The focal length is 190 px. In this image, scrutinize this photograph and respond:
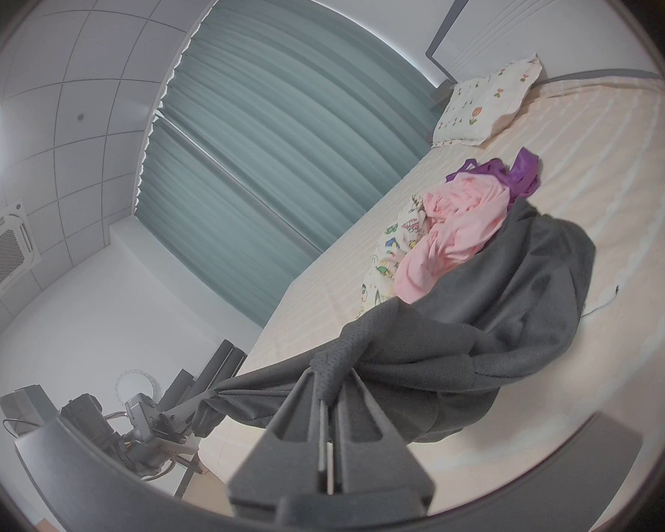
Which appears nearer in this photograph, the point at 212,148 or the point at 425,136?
the point at 425,136

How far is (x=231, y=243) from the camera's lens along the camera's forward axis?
2.048 m

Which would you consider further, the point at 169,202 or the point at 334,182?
the point at 169,202

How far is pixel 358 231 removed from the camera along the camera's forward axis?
1116 millimetres

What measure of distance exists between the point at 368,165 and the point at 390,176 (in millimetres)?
200

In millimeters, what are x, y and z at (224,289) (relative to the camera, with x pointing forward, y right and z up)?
(2442, -1480, -319)

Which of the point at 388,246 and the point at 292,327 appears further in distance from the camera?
the point at 292,327

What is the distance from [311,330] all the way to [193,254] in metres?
2.431

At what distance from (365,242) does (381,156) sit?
3.149 ft

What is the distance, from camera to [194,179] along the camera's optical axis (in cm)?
170.0

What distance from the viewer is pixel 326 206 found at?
1677mm

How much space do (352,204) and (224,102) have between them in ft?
4.955

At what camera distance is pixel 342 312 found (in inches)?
22.04

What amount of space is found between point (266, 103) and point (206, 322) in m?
2.548

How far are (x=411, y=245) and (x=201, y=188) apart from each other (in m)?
2.214

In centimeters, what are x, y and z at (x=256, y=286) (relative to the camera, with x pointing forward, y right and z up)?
(233.5, -95.8, -26.3)

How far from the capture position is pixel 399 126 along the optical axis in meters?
1.254

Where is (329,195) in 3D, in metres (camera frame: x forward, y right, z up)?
(1.623, -0.020, 0.603)

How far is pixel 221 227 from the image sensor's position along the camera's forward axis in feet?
6.443

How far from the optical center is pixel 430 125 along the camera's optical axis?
1.207 metres

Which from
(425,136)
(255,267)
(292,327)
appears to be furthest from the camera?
(255,267)

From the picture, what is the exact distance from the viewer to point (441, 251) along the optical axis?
29.1 centimetres

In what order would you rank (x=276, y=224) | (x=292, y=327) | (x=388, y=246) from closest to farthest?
(x=388, y=246), (x=292, y=327), (x=276, y=224)
